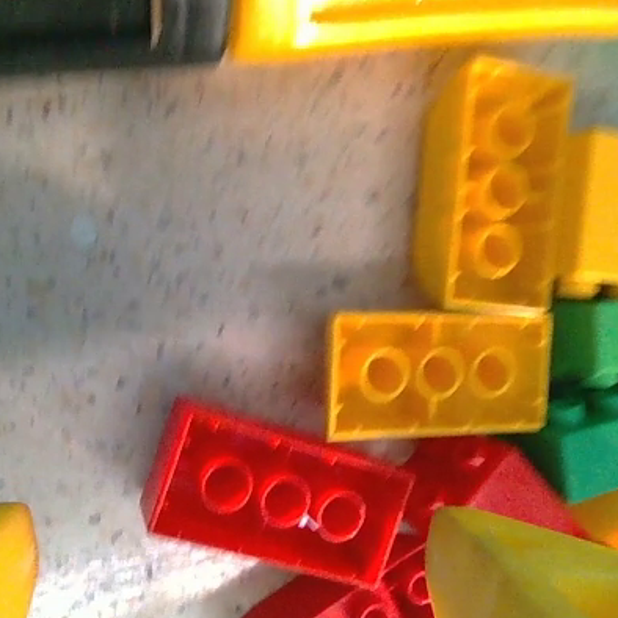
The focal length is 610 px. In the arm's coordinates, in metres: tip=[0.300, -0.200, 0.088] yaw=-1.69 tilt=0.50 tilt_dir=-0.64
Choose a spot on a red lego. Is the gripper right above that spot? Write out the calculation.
Red lego: at (237, 483)
Where the gripper would land: (169, 447)
Gap right in the image ≈ 0.016 m
Gap up in the image ≈ -0.010 m
Image right, in the arm's axes = (cos(yaw), sin(yaw)) = (cos(-1.69), sin(-1.69)) = (-0.119, -0.993)
Image up, in the arm's axes = (-sin(yaw), cos(yaw)) = (0.993, -0.119)
Move = gap right × image right + gap up × image up = 0.016 × (-0.119, -0.993) + (-0.010) × (0.993, -0.119) = (-0.012, -0.015) m
Target = tip + move = (0.300, -0.200) + (-0.012, -0.015) = (0.288, -0.215) m
Length of the move = √((-0.012)² + (-0.015)²) = 0.019 m
Lined up (within 0.02 m)? 0.019 < 0.02, so yes
